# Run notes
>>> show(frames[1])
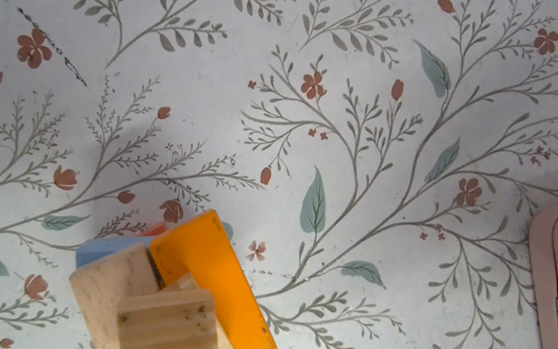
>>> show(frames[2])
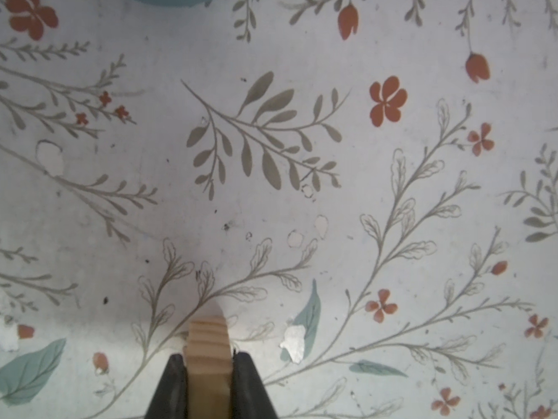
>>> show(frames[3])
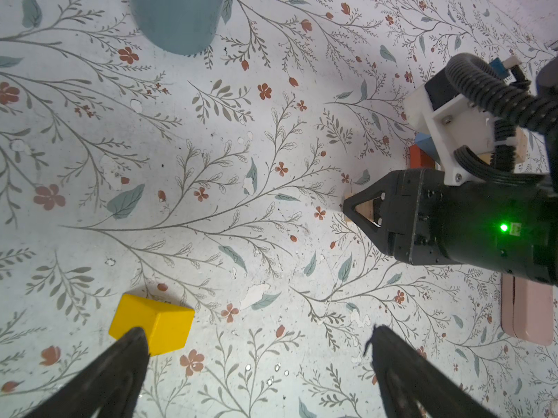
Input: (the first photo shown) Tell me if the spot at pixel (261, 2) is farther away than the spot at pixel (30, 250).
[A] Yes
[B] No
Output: [A] Yes
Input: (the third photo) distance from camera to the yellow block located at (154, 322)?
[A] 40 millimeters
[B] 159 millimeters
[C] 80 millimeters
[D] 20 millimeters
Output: [B] 159 millimeters
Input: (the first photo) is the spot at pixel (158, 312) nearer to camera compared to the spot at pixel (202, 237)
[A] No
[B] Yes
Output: [B] Yes
